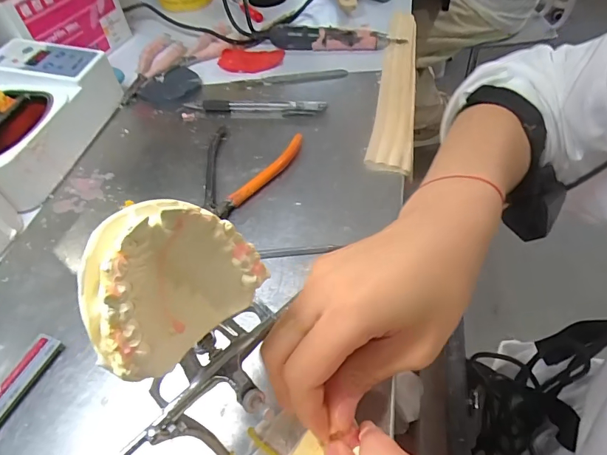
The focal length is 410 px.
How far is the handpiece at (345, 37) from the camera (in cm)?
51.5
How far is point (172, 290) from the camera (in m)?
0.14
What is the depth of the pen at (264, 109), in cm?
44.3
